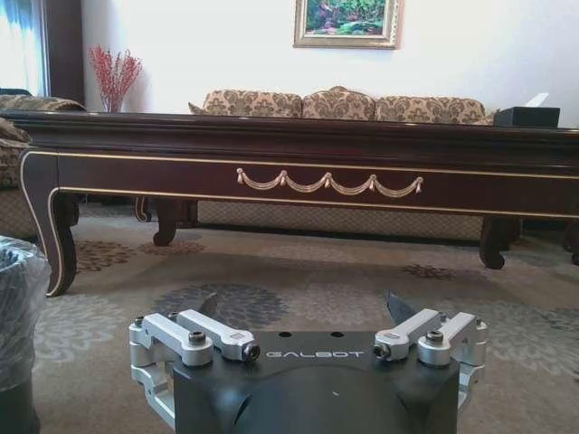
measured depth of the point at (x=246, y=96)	2.6 m
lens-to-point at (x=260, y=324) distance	0.9 m
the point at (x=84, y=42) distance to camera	3.0 m
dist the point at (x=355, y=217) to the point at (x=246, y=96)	1.3 m
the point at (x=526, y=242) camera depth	2.2 m
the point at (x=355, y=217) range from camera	2.0 m
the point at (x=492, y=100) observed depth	2.7 m
